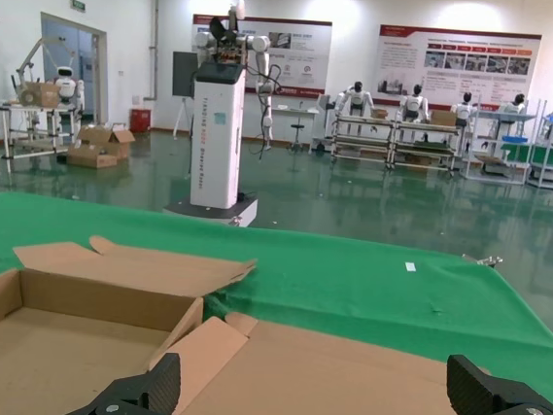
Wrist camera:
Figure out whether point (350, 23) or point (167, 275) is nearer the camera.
point (167, 275)
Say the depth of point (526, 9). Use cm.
587.5cm
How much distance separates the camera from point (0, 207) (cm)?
83.9cm
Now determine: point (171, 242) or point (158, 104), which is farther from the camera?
point (158, 104)
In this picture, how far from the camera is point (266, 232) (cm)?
80.6cm
